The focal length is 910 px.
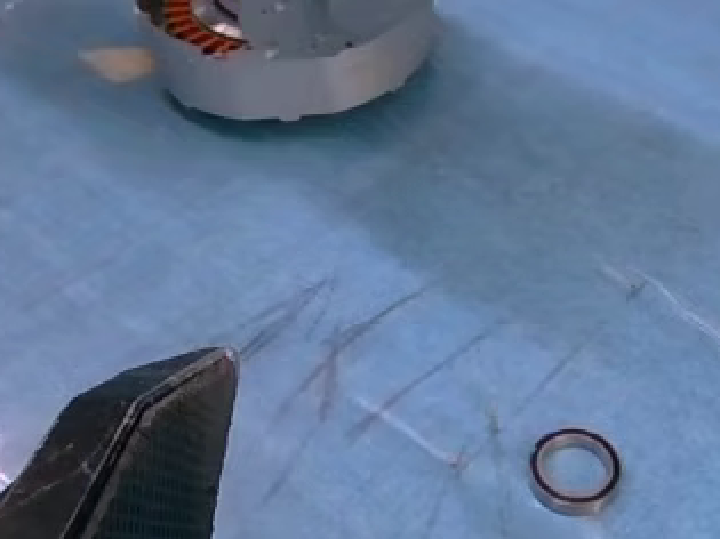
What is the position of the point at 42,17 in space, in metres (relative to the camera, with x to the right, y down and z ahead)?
(-0.117, -0.094, 0.346)

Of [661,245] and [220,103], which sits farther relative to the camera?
[220,103]

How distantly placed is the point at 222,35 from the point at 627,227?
132mm

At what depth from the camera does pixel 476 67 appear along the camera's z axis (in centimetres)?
30.0

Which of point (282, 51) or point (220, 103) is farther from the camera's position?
point (220, 103)

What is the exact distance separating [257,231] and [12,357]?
2.76 inches

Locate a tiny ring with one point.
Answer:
(574, 471)

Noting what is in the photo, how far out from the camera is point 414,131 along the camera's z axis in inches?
10.96

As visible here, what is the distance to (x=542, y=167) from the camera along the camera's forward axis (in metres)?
0.262

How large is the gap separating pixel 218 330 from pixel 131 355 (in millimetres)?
22

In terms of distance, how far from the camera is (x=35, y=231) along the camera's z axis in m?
0.260

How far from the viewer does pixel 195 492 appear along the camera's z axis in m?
0.087

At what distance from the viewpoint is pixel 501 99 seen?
287 mm

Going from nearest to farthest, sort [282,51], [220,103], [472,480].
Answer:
[472,480] < [282,51] < [220,103]

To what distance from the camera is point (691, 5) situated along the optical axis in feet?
1.036

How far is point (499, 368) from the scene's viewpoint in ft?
0.696

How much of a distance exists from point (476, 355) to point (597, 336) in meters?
0.030

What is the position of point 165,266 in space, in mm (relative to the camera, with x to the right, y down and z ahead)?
(-51, -1, 246)
